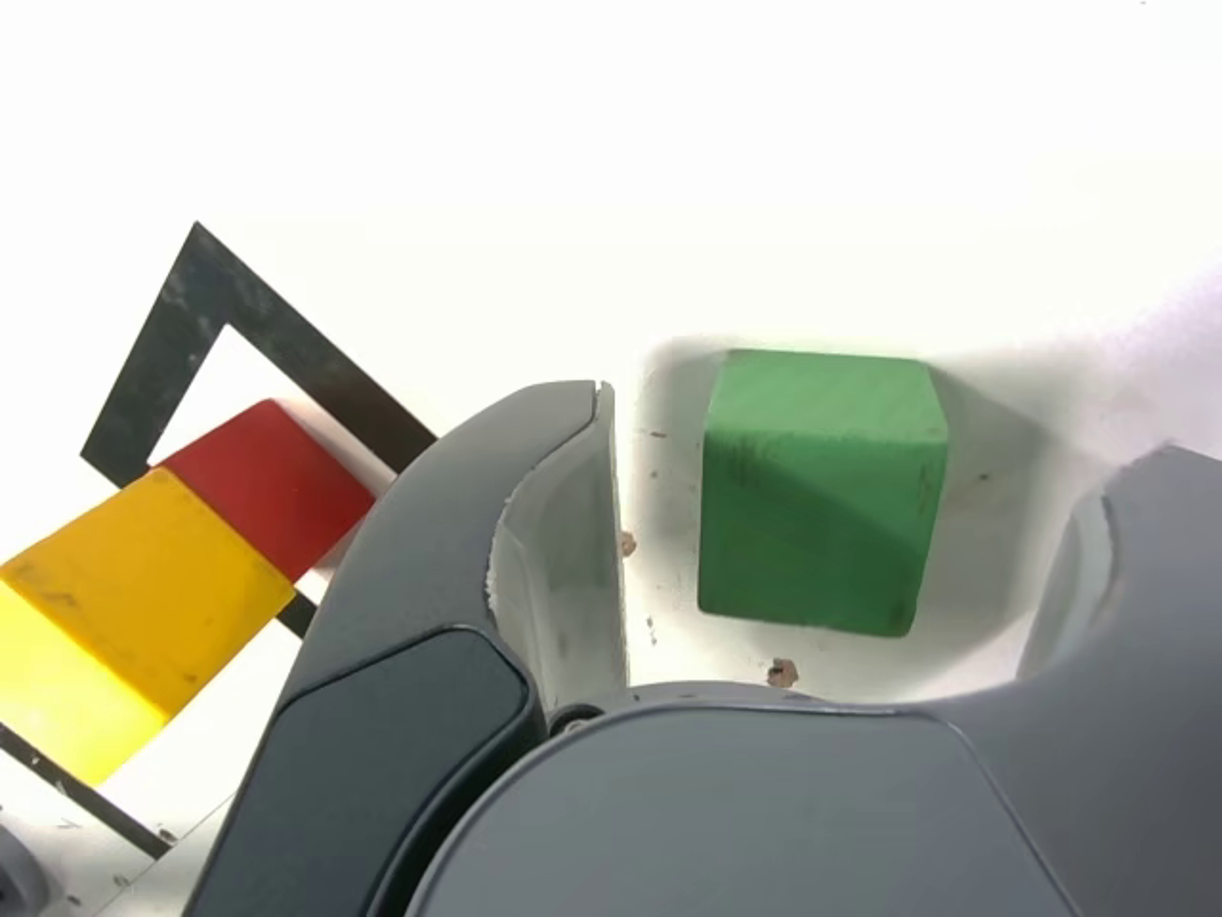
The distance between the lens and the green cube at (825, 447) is 12.2 cm.
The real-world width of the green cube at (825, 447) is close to 3.8 cm.
